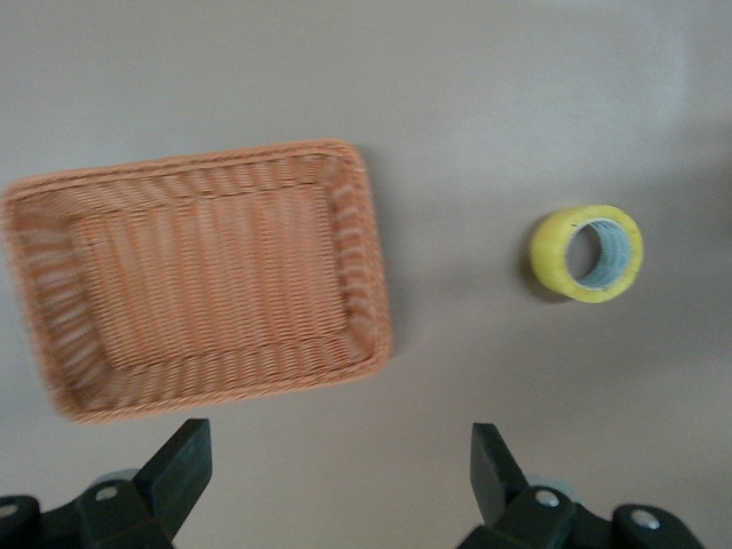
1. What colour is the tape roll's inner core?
The inner core is light blue.
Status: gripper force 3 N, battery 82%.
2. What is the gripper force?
3 N
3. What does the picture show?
An empty woven basket and a roll of yellow tape lie on a plain grey surface, with black gripper fingers at the bottom edge.
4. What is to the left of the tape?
A woven basket is to the left of the tape.
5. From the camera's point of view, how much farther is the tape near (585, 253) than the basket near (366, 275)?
Approximately 9.0 centimeters.
